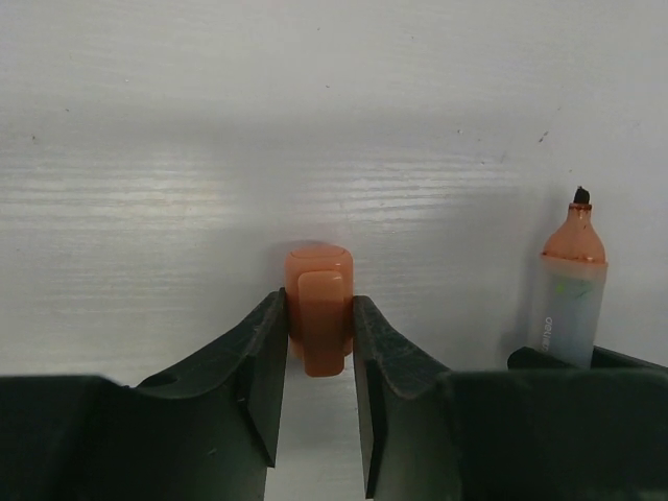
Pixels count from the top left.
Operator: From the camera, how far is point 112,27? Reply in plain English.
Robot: Looking through the camera, point 112,27 is about 12.7cm away.
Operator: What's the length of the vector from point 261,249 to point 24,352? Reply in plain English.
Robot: The distance of point 261,249 from point 24,352 is about 8.8cm.
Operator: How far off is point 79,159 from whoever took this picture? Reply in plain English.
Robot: Point 79,159 sits 13.2cm from the camera.
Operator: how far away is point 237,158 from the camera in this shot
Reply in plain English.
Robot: From the viewpoint of this photo, point 237,158 is 14.0cm away.
